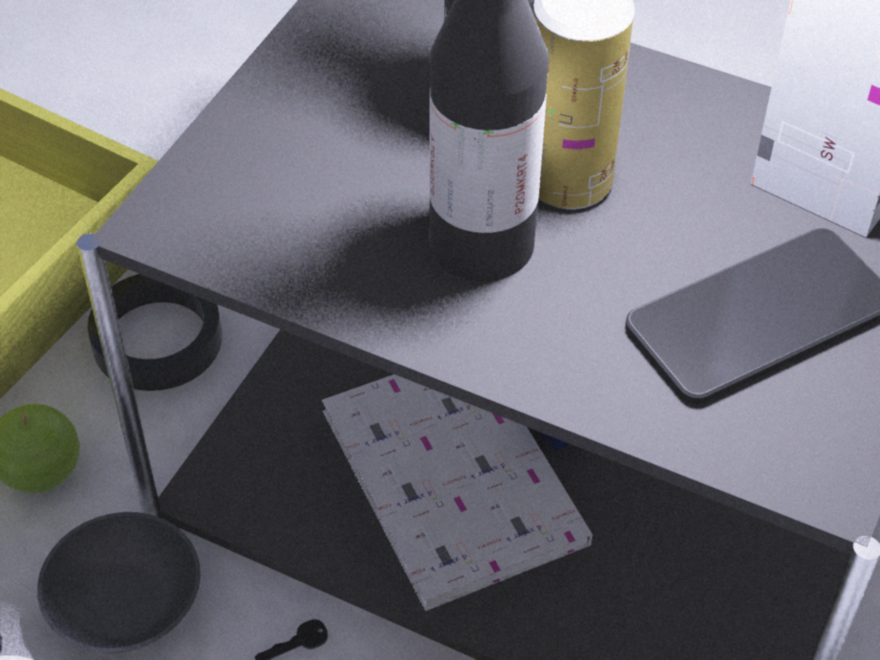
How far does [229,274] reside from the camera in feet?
2.98

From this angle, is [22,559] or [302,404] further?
[302,404]

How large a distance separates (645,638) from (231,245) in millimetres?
387

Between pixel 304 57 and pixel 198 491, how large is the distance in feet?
1.05

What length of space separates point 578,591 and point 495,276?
0.29 metres

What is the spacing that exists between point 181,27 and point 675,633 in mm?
739

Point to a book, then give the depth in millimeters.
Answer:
[453, 487], 1127 millimeters

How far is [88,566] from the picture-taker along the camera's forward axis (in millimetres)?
1103

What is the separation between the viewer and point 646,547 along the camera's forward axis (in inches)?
43.85

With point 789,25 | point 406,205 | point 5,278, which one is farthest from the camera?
point 5,278

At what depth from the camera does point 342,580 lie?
1095 millimetres

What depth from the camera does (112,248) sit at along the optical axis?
0.92m

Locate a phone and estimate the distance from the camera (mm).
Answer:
(756, 314), 881 mm

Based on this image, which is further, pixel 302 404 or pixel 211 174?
pixel 302 404

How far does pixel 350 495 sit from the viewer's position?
1.14 m

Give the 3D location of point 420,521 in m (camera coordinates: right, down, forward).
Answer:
(-0.013, 0.131, 1.109)

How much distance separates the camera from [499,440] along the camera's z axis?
3.784 feet

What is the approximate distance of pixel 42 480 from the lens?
1.12 meters

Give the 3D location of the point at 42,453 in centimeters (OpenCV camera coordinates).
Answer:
(-27.3, 8.5, 111.3)
